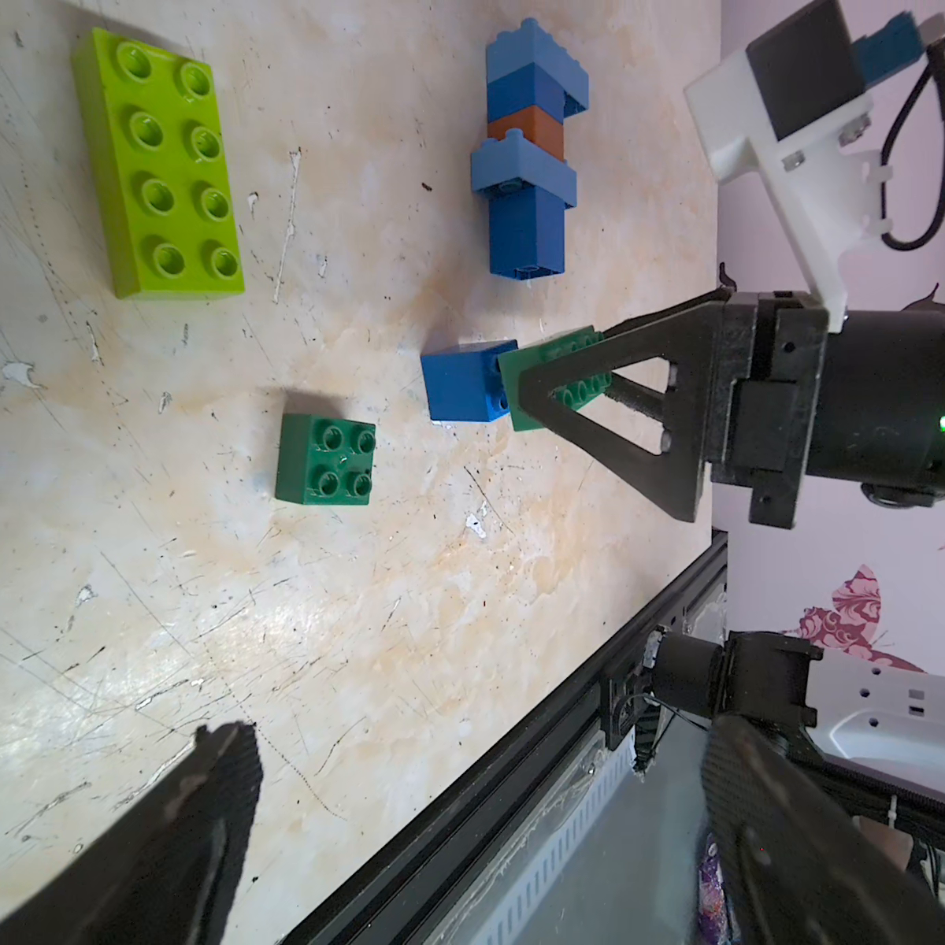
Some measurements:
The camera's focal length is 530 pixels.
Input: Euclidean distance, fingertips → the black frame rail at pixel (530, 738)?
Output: Approx. 0.298 m
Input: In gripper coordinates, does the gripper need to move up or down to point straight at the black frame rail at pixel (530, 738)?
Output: Down
